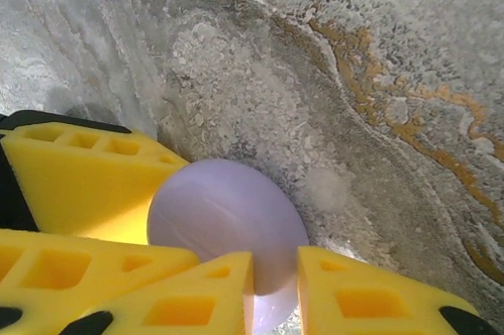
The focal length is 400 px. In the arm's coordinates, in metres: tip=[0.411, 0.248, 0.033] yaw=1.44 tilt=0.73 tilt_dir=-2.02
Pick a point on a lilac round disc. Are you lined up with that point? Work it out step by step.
Lilac round disc: at (216, 208)
Spot straight below the gripper: (276, 265)
Gap right in the image ≈ -0.016 m
Gap up in the image ≈ 0.011 m
Image right, in the arm's axes = (cos(yaw), sin(yaw)) = (cos(1.44), sin(1.44)) = (0.130, 0.991)
Image up, in the arm's axes = (-sin(yaw), cos(yaw)) = (-0.991, 0.130)
Move = gap right × image right + gap up × image up = -0.016 × (0.130, 0.991) + 0.011 × (-0.991, 0.130) = (-0.013, -0.014) m
Target = tip + move = (0.411, 0.248) + (-0.013, -0.014) = (0.398, 0.234) m
Length of the move = √((-0.013)² + (-0.014)²) = 0.019 m
Lined up (within 0.02 m)? 0.019 < 0.02, so yes
